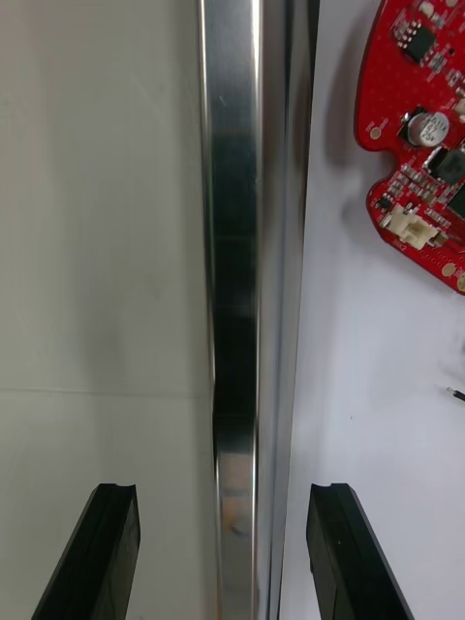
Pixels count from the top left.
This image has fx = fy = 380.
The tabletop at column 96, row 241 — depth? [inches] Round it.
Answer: 4 in
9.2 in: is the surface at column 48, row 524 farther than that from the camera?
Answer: nope
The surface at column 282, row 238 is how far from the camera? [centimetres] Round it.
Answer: 8 cm
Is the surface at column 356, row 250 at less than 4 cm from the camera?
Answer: nope
